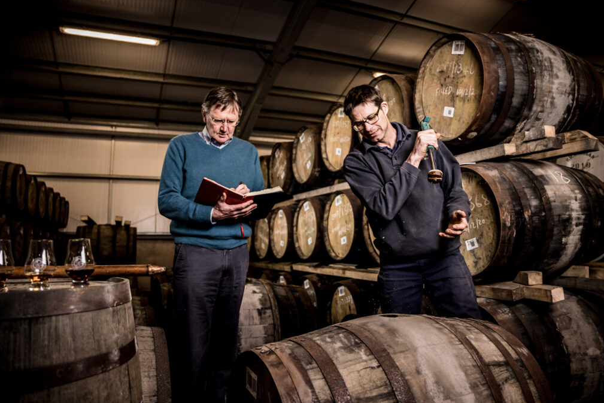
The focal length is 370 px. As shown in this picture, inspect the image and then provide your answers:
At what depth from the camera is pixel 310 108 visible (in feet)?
35.9

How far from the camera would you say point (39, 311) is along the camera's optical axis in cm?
105

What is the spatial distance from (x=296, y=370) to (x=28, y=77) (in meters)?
10.4

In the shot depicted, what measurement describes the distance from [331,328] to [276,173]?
417 cm

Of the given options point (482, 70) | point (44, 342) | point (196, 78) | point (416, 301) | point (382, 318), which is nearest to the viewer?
point (44, 342)

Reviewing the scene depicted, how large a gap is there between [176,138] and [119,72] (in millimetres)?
7594

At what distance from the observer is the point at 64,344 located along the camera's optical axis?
107 centimetres

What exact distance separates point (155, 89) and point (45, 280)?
30.0 feet

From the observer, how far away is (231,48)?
8.10 metres

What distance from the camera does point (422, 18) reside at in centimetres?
727

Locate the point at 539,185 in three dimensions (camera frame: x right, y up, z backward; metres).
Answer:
(1.57, 0.11, -2.46)

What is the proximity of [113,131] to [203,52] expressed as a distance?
453 centimetres

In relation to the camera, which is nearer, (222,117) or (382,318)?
(382,318)

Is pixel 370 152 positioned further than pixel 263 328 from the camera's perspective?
No

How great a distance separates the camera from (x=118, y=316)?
122cm

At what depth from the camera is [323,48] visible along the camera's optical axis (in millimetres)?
8186

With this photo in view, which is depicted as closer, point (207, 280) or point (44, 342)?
point (44, 342)

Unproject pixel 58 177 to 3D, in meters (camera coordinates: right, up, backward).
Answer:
(-6.97, 0.69, -10.69)

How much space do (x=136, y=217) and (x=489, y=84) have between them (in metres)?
10.8

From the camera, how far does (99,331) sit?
44.9 inches

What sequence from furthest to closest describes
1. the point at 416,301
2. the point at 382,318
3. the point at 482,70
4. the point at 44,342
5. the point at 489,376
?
the point at 482,70, the point at 416,301, the point at 382,318, the point at 489,376, the point at 44,342

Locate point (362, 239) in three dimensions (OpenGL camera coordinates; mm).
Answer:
(585, -365, -3607)

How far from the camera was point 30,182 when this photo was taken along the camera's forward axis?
6.26 metres
